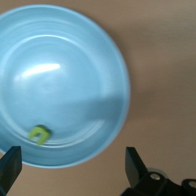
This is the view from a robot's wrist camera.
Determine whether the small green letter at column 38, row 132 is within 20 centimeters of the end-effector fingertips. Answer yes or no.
yes
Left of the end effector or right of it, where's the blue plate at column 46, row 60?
Left, that's it.
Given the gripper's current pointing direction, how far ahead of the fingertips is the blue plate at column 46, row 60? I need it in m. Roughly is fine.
0.07 meters.
